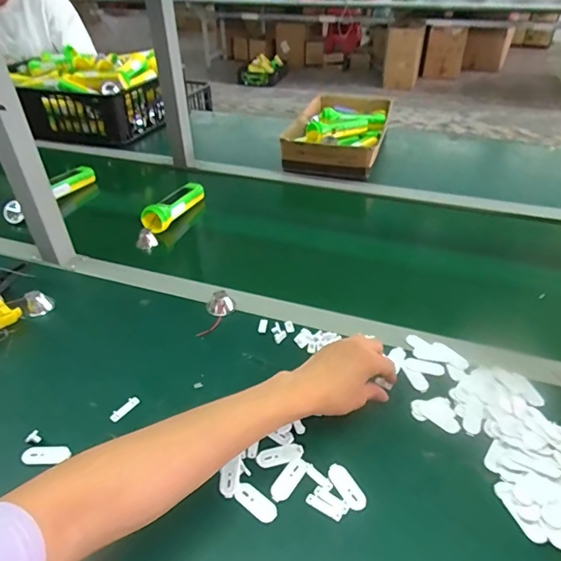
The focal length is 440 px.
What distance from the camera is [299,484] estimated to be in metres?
0.46

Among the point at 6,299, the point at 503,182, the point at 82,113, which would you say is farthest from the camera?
the point at 82,113

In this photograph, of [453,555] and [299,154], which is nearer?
[453,555]

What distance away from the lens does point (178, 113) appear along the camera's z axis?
1.09 metres

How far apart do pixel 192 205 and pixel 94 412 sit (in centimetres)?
54.6

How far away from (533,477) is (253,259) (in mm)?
896

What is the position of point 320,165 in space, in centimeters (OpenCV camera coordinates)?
(9.7, -28.1, 107.8)

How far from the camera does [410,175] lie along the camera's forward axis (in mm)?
1168

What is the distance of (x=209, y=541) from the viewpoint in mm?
426

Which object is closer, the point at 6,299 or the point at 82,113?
the point at 6,299

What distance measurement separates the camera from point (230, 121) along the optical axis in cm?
157.6

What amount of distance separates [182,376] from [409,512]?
30.9cm

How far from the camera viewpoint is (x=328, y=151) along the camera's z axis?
1.05 metres

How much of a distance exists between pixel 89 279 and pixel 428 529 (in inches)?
24.66

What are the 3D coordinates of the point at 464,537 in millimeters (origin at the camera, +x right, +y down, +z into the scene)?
(174, 244, 419)

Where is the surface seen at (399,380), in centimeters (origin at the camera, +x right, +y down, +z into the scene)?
(15.2, 12.8, 56.3)

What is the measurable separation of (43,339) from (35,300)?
2.96 inches

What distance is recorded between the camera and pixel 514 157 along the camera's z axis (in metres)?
1.23

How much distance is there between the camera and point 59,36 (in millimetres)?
2084

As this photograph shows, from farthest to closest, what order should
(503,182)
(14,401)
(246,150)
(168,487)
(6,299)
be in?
(246,150), (503,182), (6,299), (14,401), (168,487)

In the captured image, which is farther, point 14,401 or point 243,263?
point 243,263

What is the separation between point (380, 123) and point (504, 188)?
38.0cm

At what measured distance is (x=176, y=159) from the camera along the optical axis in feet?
3.85
